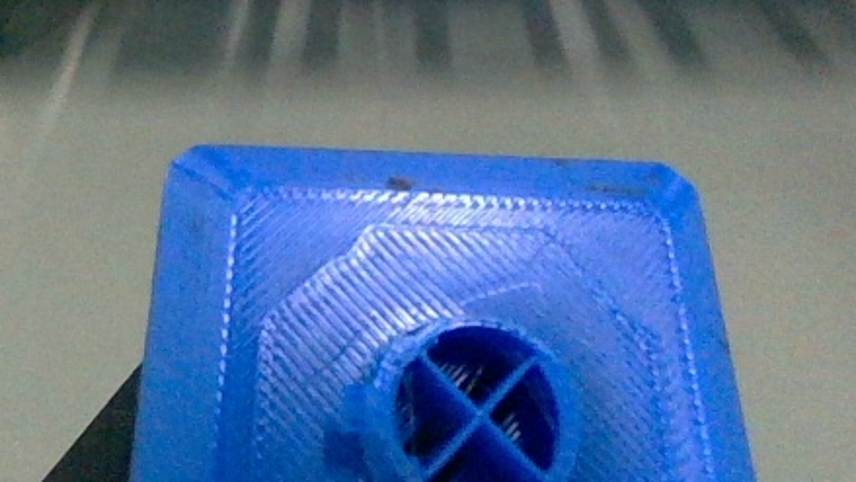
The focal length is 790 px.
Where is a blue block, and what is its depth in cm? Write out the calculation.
Location: (439, 381)
Edge pixels: (143, 379), (734, 379)
Span in pixels = 734 - 143 = 591 px
True span ≈ 4.9 cm
Depth = focal length × true span / span in pixels = 790 × 4.9 / 591 = 6.5 cm
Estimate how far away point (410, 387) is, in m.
0.06
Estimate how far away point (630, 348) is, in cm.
6.4
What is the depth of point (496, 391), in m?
0.06
